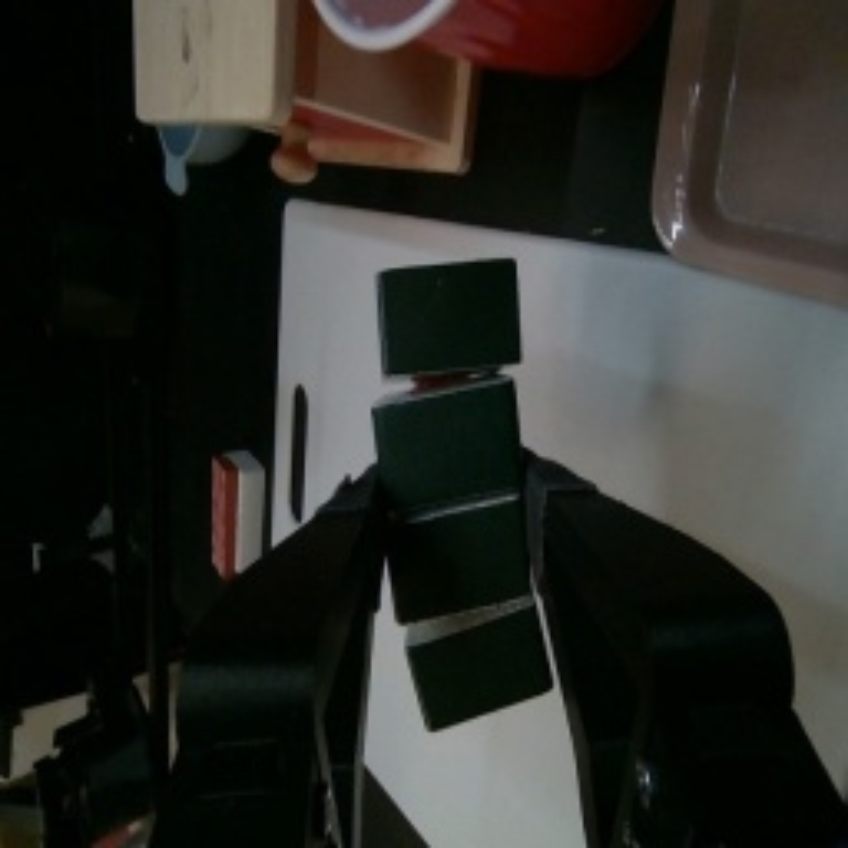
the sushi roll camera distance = 130 millimetres
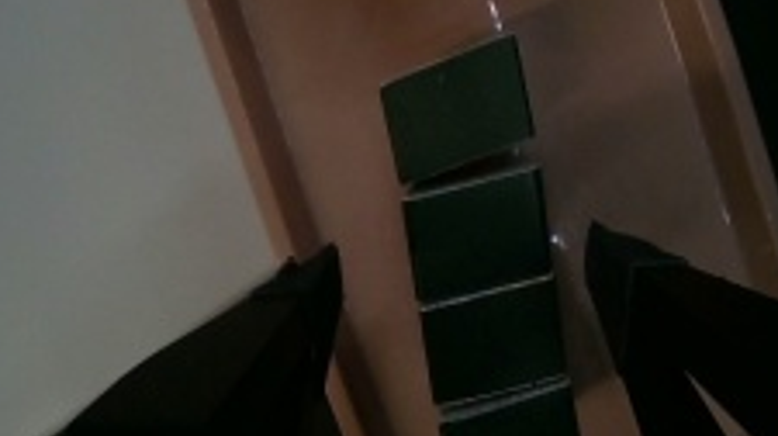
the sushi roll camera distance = 148 millimetres
